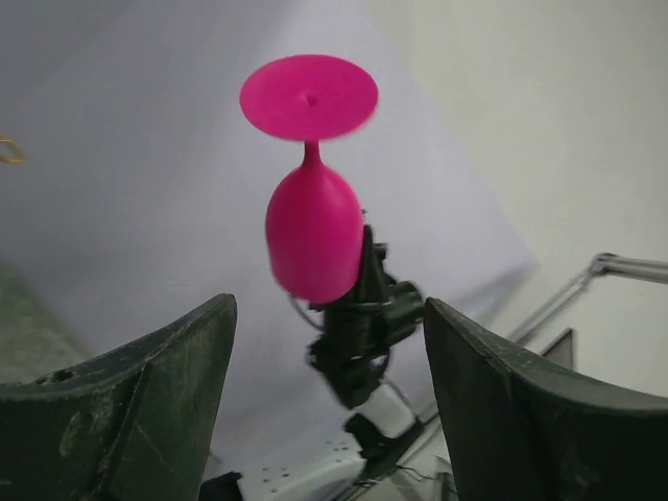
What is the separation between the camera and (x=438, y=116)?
915 millimetres

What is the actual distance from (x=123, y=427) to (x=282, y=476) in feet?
1.94

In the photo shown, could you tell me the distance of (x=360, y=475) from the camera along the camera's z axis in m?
0.65

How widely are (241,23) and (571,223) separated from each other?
89.3cm

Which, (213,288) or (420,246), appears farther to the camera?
(420,246)

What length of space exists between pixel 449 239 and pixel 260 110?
80.7 centimetres

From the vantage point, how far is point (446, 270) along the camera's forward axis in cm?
95.3

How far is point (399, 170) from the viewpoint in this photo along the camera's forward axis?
90.3 centimetres

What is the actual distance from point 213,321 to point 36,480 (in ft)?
0.22

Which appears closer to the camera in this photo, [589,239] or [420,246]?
[420,246]

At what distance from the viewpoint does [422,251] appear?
3.062 ft

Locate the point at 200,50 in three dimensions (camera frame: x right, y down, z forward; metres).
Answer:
(-0.260, -0.399, 0.798)

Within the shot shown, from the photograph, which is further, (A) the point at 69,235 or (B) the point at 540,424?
(A) the point at 69,235

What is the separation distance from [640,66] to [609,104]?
127mm

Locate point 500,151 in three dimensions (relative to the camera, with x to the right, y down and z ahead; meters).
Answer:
(0.397, -0.240, 0.965)

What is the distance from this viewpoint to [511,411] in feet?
0.27

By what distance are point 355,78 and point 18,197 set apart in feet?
2.77

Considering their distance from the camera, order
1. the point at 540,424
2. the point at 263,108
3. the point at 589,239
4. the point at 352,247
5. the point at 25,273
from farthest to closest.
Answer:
the point at 589,239 → the point at 25,273 → the point at 352,247 → the point at 263,108 → the point at 540,424

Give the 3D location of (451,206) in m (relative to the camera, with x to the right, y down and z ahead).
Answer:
(0.273, -0.108, 0.941)

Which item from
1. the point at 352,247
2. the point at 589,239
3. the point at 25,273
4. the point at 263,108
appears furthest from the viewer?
the point at 589,239

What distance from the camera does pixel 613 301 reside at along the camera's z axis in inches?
40.30

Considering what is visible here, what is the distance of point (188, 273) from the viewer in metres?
0.83

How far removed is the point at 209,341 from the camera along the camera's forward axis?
11.7 centimetres
